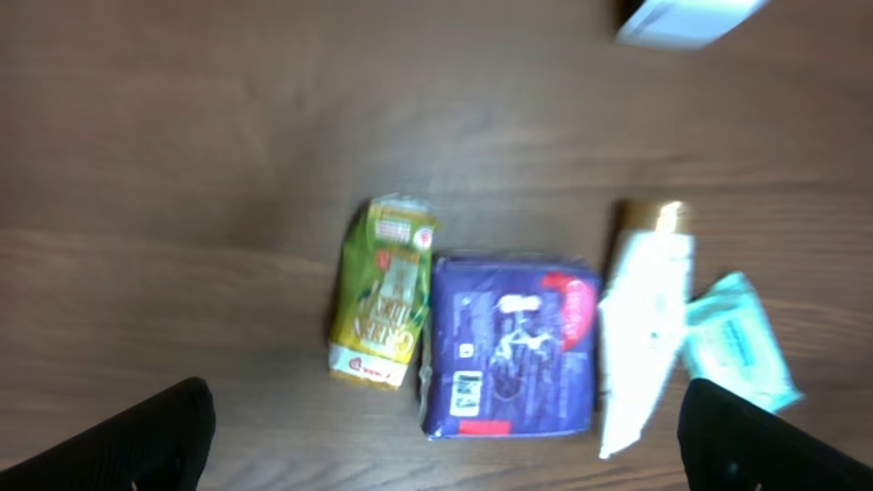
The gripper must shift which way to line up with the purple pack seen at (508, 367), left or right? right
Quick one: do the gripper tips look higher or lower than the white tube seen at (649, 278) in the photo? lower
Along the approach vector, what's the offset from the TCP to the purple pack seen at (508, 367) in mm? 170 mm
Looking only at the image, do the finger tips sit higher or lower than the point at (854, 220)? lower
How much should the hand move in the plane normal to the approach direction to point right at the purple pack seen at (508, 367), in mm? right 49 mm, then down 139 mm
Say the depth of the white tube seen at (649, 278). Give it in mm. 346 mm
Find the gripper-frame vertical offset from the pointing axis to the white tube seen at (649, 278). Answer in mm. down 102 mm
